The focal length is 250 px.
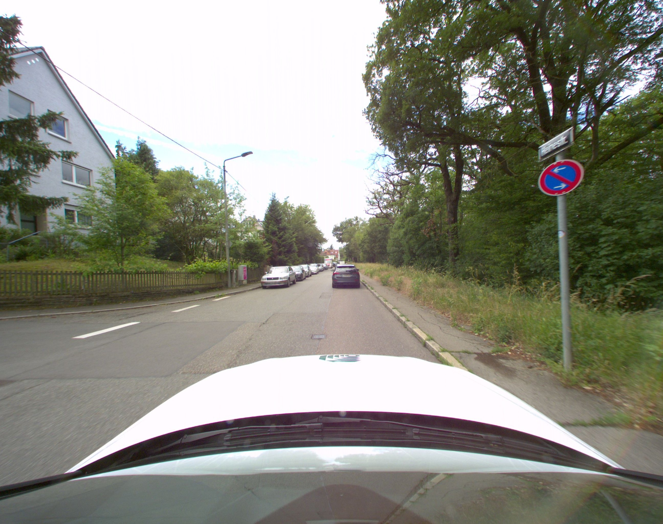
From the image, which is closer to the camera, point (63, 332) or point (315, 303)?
point (63, 332)

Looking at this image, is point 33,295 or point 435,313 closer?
point 435,313

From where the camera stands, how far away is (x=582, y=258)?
7.15 m

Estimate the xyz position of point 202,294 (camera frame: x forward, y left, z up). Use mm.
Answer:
(12315, 6634, -1662)

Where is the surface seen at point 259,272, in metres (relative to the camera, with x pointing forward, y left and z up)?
(21.48, 6.64, -1.05)

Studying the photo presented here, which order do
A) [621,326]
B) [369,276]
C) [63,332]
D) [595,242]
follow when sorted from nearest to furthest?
[621,326], [63,332], [595,242], [369,276]

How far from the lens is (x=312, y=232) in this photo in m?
47.1

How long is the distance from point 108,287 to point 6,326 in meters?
3.53

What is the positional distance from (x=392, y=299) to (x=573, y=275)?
18.2 feet

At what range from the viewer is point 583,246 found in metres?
7.27

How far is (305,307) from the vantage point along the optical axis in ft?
28.3

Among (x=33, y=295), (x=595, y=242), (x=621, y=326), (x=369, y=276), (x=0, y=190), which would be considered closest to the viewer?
(x=621, y=326)

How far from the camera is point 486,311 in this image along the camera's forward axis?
5.36 metres

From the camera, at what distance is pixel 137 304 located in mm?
9425

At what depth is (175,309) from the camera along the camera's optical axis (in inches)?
345

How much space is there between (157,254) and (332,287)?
1583 centimetres

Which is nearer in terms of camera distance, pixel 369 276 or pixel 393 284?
pixel 393 284

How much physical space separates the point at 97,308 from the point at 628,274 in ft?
52.2

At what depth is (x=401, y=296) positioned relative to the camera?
405 inches

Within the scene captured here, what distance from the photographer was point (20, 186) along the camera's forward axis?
8.09 metres

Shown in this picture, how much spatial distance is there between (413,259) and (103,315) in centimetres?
2395

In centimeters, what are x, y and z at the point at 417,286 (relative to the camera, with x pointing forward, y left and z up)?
(905, -295, -95)

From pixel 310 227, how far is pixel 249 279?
106ft
